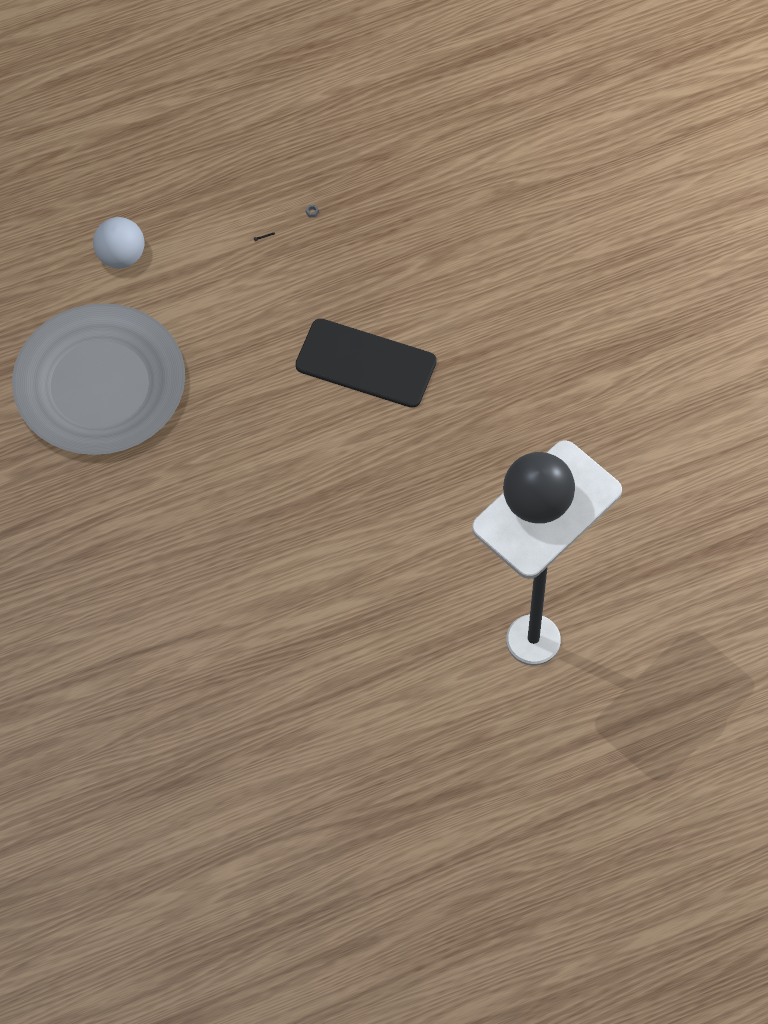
camera-to-surface at 411,412 distance:
2.96m
camera range to the surface at 32,379:
2.97m
closest to lens, the phone located at 366,362 or the ball located at 539,487:
the ball
the plate located at 98,379 depth estimate:
2.98m
estimated 3D distance, the phone located at 366,362 to the ball located at 539,487:
0.53m
distance from the surface at 411,412 to the plate located at 98,379:
0.34m
the surface at 5,194 depth:
3.09m
viewer distance to the surface at 612,450:
2.94m
